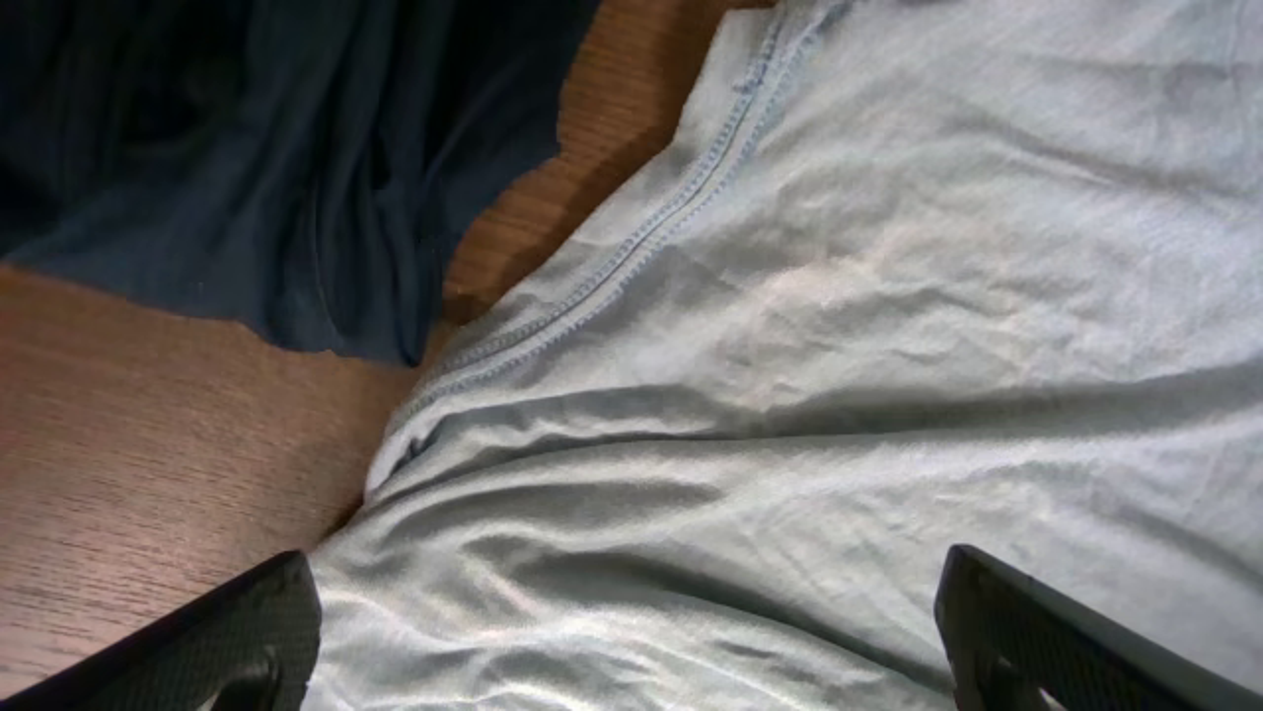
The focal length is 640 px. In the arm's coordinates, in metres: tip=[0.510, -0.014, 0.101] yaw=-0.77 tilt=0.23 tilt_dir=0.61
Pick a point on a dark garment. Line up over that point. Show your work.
Dark garment: at (265, 147)
Spot straight below the gripper: (615, 389)
Error right in the image ≈ -0.078 m
Error up in the image ≈ 0.066 m
Image right, in the arm's axes = (cos(yaw), sin(yaw)) = (cos(-0.77), sin(-0.77)) = (0.718, -0.696)
Image up, in the arm's axes = (-sin(yaw), cos(yaw)) = (0.696, 0.718)
Move = error right × image right + error up × image up = -0.078 × (0.718, -0.696) + 0.066 × (0.696, 0.718) = (-0.010, 0.102) m
Goal = tip + move = (0.510, -0.014) + (-0.010, 0.102) = (0.500, 0.088) m
Distance to move = √((-0.010)² + 0.102²) = 0.102 m
Lined up before the move (within 0.02 m)? 0.102 ≥ 0.02, so no
